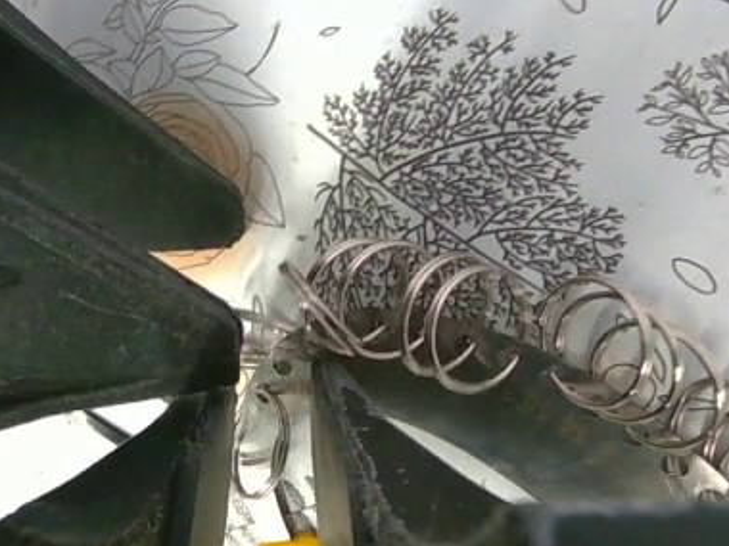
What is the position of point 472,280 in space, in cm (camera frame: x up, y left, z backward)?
(-0.1, -2.0, -14.3)

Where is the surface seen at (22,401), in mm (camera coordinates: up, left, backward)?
(-19, 51, -106)

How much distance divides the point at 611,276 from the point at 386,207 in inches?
1.64

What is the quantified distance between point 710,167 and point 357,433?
72mm

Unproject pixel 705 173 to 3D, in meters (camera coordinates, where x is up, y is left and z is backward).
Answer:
(0.016, -0.054, -0.127)

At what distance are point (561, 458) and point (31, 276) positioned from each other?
3.84 inches

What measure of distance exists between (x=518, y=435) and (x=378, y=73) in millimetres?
72

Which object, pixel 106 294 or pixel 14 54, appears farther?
pixel 14 54

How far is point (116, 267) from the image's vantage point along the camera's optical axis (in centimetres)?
10.0

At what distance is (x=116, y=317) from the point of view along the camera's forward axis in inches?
4.06

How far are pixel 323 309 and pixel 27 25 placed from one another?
3.07 inches

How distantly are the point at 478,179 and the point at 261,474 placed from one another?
3.18 inches

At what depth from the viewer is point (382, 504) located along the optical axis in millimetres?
77

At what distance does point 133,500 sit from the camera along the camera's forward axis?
77mm

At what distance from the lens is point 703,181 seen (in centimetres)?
12.7

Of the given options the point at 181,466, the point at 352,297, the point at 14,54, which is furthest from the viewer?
the point at 352,297

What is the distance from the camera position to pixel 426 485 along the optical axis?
85mm

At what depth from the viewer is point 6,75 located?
130mm

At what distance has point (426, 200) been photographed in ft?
0.47

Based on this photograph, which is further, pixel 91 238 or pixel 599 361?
pixel 599 361

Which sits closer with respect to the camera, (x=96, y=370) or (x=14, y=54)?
(x=96, y=370)

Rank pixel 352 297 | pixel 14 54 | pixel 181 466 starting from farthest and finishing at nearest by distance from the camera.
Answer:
pixel 352 297 > pixel 14 54 > pixel 181 466

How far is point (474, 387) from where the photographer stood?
0.14 m
